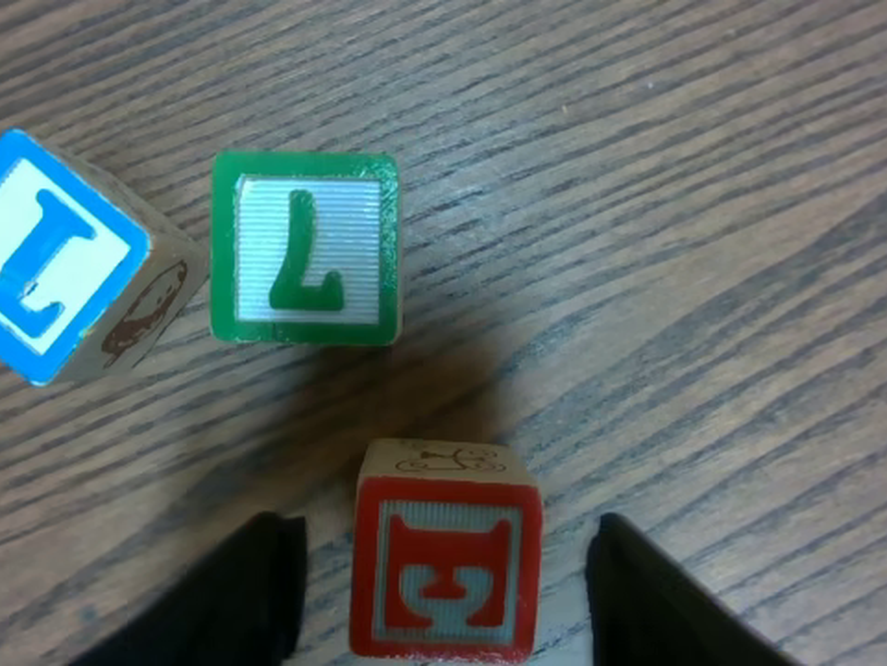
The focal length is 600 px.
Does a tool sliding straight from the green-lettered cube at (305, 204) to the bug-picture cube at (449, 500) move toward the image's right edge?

Yes.

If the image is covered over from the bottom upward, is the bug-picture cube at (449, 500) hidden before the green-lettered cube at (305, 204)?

Yes.

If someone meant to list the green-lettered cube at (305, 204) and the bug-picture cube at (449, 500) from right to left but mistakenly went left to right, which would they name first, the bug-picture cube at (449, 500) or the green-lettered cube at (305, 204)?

The green-lettered cube.

